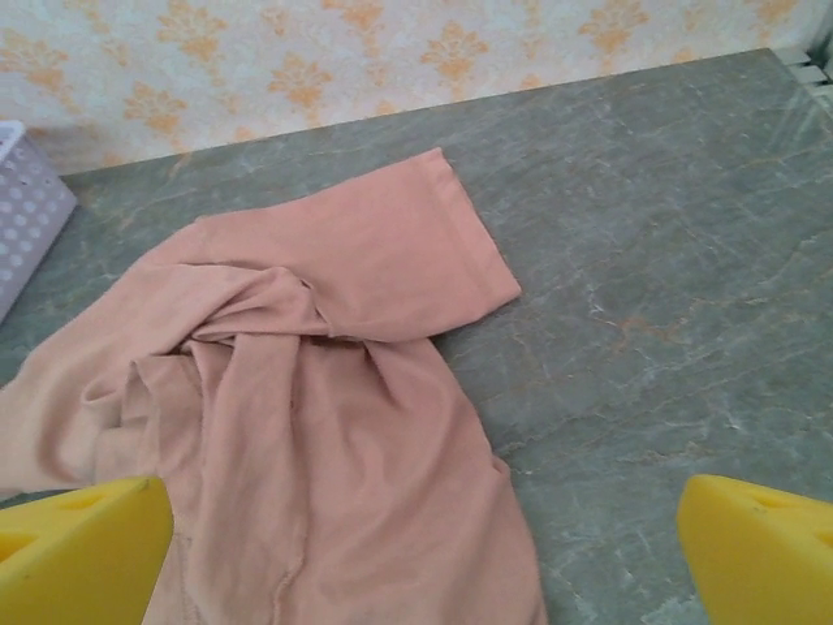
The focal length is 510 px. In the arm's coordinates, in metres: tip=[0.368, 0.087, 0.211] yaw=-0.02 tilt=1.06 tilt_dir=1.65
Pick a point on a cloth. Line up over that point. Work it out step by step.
Cloth: pixel (258, 367)
Spot straight below the gripper: (485, 592)
Gap right in the image ~ -0.102 m
Gap up in the image ~ 0.093 m
Image right, in the arm's axes = (cos(yaw), sin(yaw)) = (cos(-0.02), sin(-0.02)) = (1.000, -0.020)
Image up, in the arm's axes = (-sin(yaw), cos(yaw)) = (0.020, 1.000)
Move = gap right * image right + gap up * image up = -0.102 * (1.000, -0.020) + 0.093 * (0.020, 1.000) = (-0.100, 0.095) m
Target = tip + move = (0.368, 0.087) + (-0.100, 0.095) = (0.268, 0.182) m
Length of the move = sqrt((-0.100)**2 + 0.095**2) = 0.138 m
Lined up before the move (within 0.02 m)? 0.138 >= 0.02, so no
